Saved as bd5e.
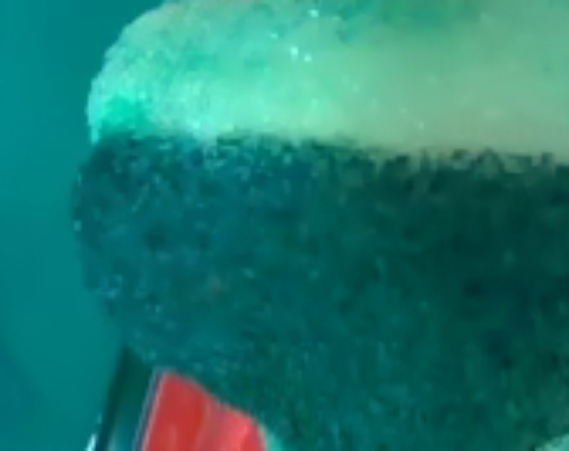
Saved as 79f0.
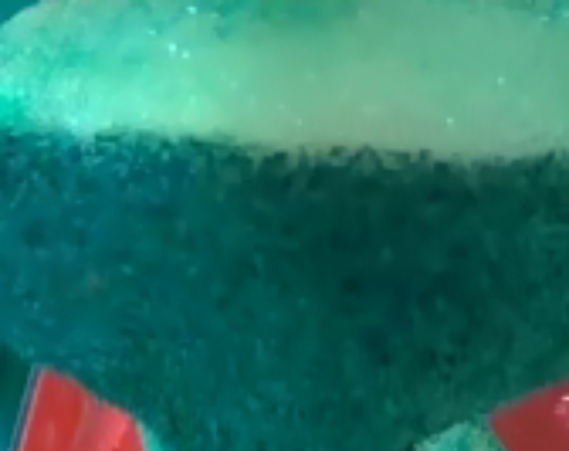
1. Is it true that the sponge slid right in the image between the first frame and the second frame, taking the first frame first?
No.
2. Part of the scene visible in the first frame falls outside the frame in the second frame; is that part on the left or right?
Left.
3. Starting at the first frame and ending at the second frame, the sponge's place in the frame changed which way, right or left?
Left.
